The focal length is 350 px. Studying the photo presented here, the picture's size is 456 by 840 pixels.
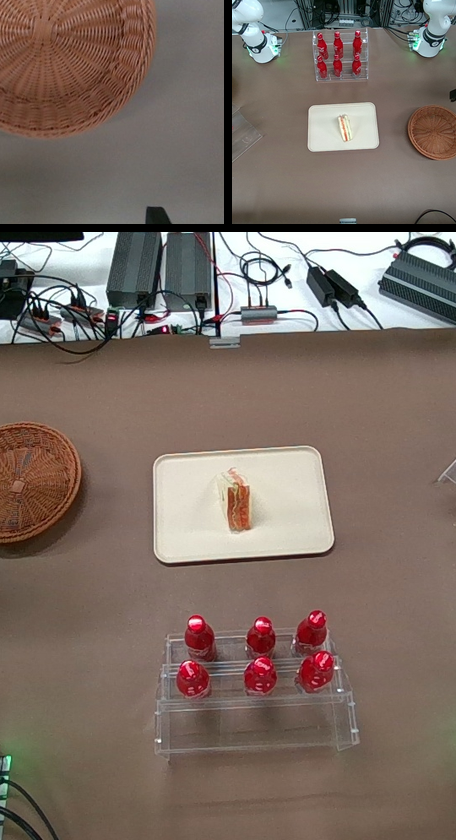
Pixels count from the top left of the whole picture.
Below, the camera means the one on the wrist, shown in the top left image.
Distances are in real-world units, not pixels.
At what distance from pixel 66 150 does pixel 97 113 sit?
0.11m

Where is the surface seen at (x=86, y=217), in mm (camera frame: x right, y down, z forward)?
(-47, 187, 629)

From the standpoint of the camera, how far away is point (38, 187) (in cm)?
59.4

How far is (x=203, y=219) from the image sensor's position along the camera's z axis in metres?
0.66

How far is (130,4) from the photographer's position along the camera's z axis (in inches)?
17.99

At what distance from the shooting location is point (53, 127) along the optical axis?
50.0 cm

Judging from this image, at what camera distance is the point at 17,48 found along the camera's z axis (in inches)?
19.05

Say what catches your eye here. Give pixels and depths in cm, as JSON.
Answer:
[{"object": "basket", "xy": [42, 23], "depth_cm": 47.0}]

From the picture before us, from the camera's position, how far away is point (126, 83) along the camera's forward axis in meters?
0.48

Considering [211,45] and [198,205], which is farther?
[198,205]

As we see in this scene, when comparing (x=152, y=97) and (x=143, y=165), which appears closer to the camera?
(x=152, y=97)

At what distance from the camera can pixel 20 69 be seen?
49.7 centimetres

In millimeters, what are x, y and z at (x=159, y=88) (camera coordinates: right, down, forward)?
(71, -36, 547)

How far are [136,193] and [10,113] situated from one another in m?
0.26

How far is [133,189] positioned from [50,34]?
30.1cm

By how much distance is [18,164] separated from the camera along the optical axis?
573mm

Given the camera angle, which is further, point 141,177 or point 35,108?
point 141,177

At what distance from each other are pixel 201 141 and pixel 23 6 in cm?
35.1
